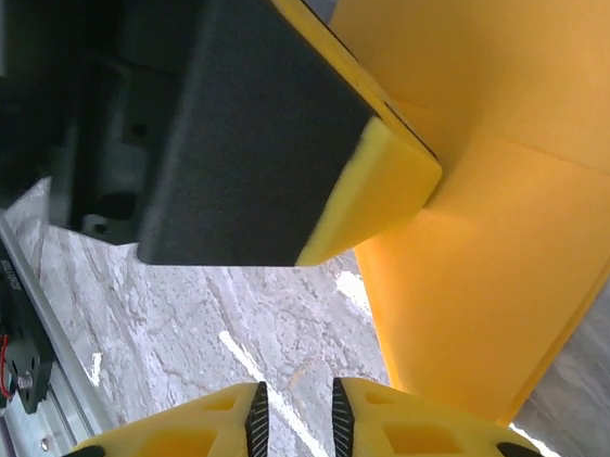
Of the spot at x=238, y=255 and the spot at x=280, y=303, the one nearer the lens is the spot at x=238, y=255.
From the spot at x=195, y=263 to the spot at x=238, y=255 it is 0.4 inches.
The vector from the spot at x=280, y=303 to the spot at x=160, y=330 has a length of 3.4 inches.
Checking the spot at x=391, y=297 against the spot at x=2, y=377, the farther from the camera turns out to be the spot at x=2, y=377.
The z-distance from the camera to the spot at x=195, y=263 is 3.5 inches.
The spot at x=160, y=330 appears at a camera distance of 8.0 inches.
